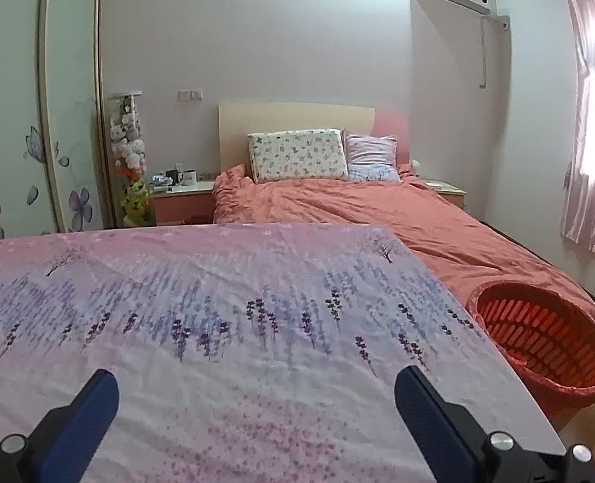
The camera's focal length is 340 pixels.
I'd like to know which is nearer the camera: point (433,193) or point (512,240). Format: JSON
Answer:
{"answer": "point (433,193)"}
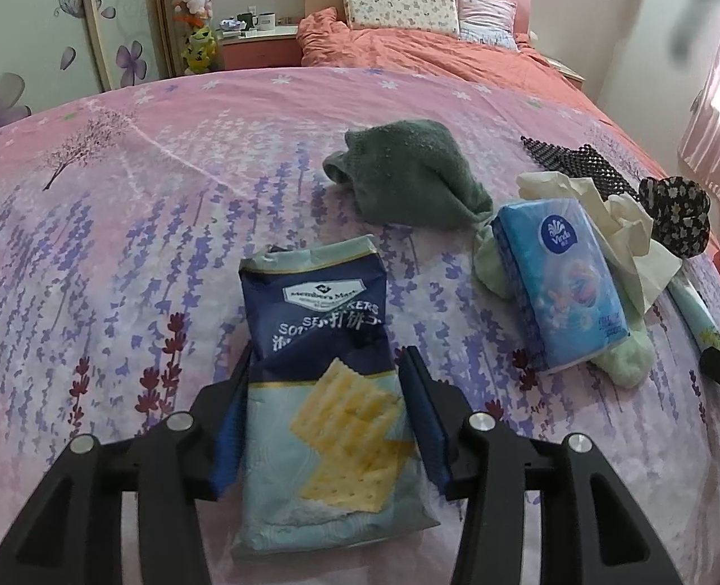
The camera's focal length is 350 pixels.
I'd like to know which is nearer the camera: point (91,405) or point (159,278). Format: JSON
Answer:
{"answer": "point (91,405)"}
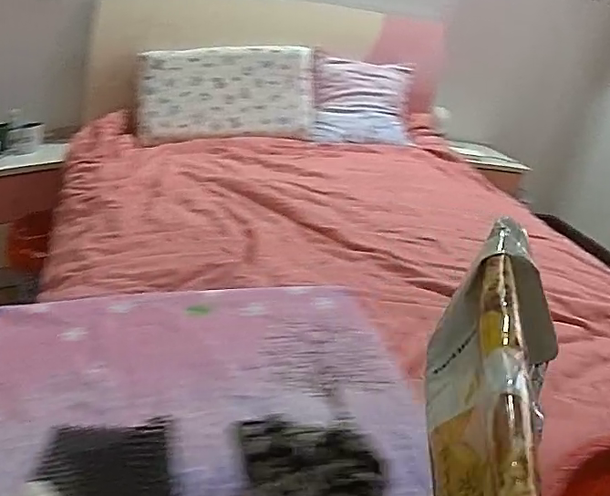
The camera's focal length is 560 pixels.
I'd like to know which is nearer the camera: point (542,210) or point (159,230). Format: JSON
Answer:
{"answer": "point (159,230)"}
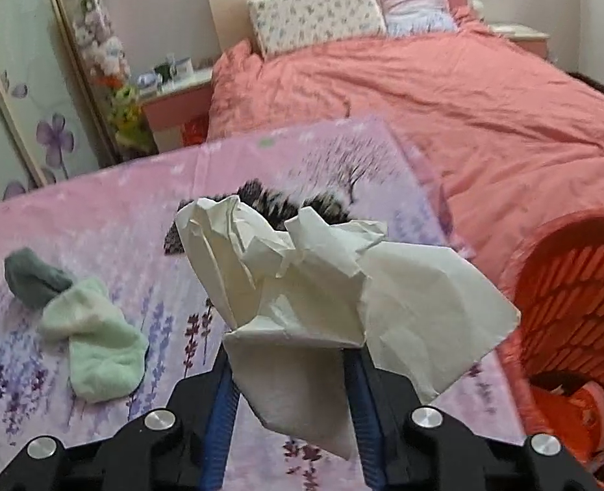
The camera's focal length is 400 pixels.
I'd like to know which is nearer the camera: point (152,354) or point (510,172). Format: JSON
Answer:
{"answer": "point (152,354)"}
